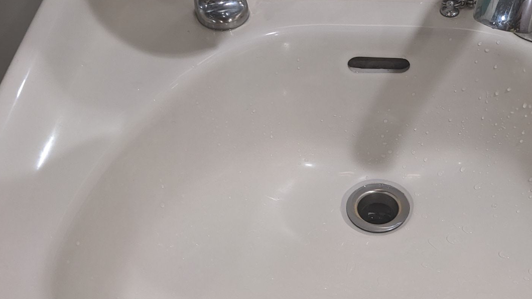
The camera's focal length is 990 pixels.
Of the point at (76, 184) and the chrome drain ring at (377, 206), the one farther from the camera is the chrome drain ring at (377, 206).
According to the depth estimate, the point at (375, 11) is 0.767 metres from the camera.
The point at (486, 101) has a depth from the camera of 0.767 metres.
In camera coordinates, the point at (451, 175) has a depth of 0.781 metres.
